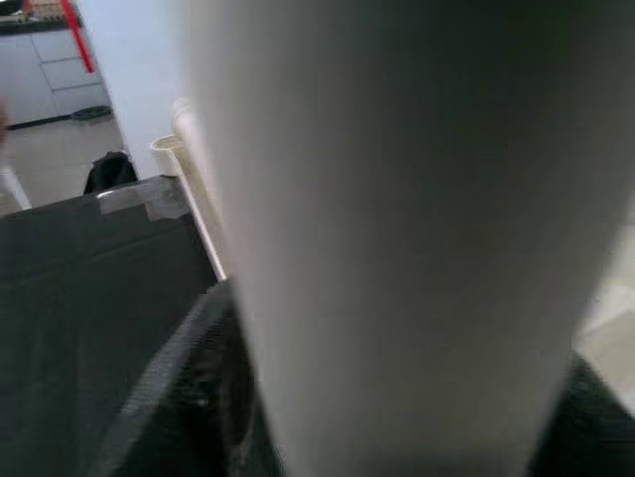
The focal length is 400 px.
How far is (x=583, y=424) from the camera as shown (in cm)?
6.2

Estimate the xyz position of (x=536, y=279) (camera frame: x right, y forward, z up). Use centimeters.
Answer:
(2.9, 5.4, -0.6)

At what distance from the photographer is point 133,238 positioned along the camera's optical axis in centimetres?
44.1

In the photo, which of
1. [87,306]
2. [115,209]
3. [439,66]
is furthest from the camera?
[115,209]

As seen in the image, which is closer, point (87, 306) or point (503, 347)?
point (503, 347)

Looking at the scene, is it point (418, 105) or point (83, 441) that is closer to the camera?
point (418, 105)

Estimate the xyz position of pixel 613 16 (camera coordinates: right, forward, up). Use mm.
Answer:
(30, 42, 23)

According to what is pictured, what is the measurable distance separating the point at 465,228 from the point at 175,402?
0.049 meters

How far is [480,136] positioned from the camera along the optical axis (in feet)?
0.151

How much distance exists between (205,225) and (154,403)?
35.6 centimetres

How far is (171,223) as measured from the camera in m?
0.468

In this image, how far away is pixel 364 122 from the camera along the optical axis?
0.046 metres

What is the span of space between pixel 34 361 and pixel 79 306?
61 millimetres

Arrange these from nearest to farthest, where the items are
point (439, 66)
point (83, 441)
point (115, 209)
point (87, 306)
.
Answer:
1. point (439, 66)
2. point (83, 441)
3. point (87, 306)
4. point (115, 209)

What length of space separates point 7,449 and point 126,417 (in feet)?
0.850

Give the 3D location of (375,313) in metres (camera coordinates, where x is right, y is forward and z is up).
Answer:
(0.008, 0.056, -0.011)

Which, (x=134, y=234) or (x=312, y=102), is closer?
(x=312, y=102)

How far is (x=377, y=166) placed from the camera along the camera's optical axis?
0.157ft

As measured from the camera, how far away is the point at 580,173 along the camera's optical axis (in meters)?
0.049

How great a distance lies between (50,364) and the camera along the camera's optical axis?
293 mm

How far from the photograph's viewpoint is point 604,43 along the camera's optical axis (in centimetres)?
4.3

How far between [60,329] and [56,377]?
0.175 feet

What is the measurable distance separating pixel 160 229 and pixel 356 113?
1.483ft
